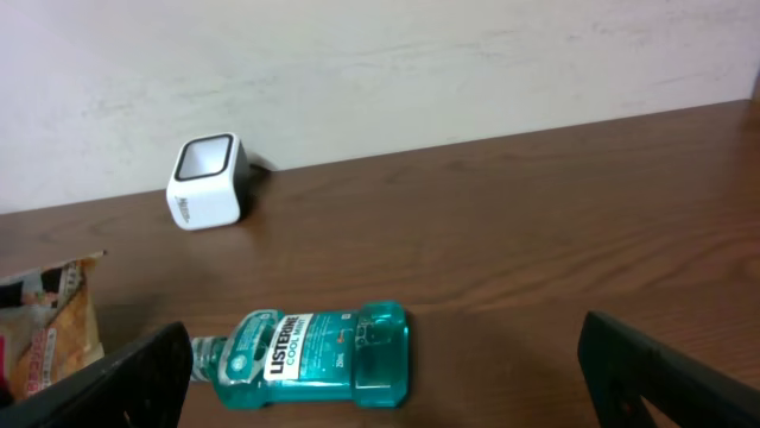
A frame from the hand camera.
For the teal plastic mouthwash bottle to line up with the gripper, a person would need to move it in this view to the right.
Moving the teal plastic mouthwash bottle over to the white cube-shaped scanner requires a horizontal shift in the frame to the left.
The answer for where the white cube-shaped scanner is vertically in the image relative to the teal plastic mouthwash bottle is up.
